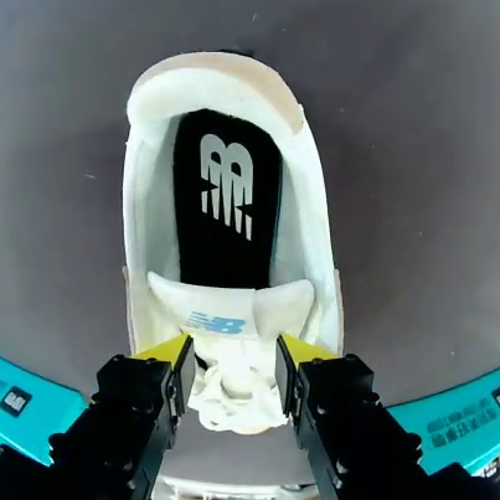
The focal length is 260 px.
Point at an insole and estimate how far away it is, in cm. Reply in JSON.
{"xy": [228, 161], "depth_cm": 13.6}
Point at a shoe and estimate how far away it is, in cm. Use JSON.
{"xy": [190, 176], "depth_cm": 14.0}
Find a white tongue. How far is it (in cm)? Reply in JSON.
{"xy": [190, 310], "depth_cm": 11.9}
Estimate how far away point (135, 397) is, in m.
0.064
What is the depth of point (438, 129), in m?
0.153
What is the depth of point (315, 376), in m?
0.076
